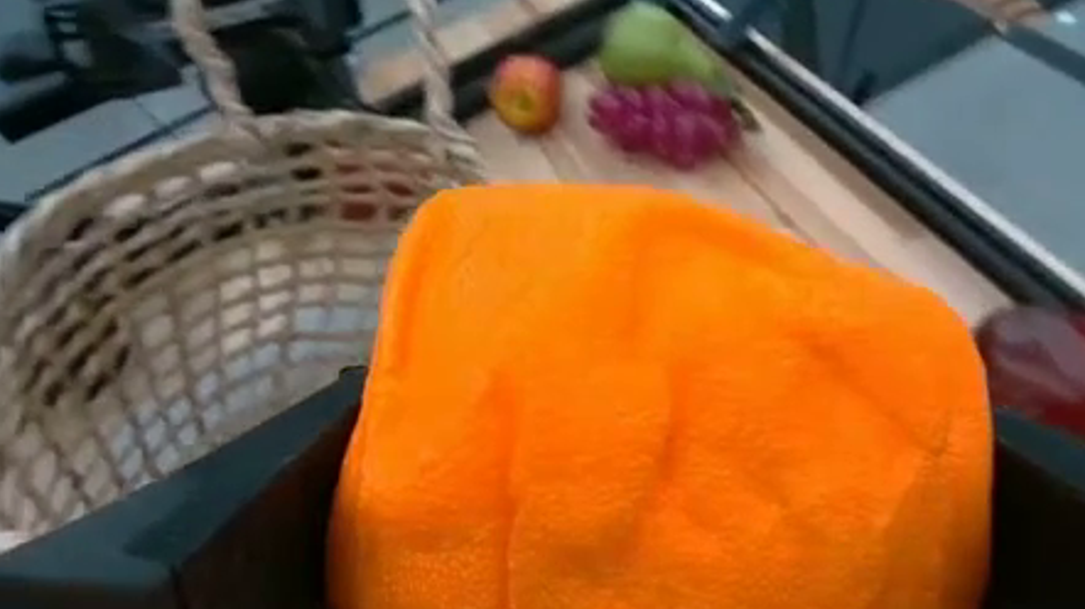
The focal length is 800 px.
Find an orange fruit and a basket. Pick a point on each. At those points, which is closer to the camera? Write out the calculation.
Orange fruit: pixel (664, 492), depth ≈ 7.3 cm
Basket: pixel (173, 308), depth ≈ 50.1 cm
Comparison: 7.3 < 50.1
Closer to the camera: orange fruit
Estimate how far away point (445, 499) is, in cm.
7.4
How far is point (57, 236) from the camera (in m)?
0.382
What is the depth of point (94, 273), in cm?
42.1
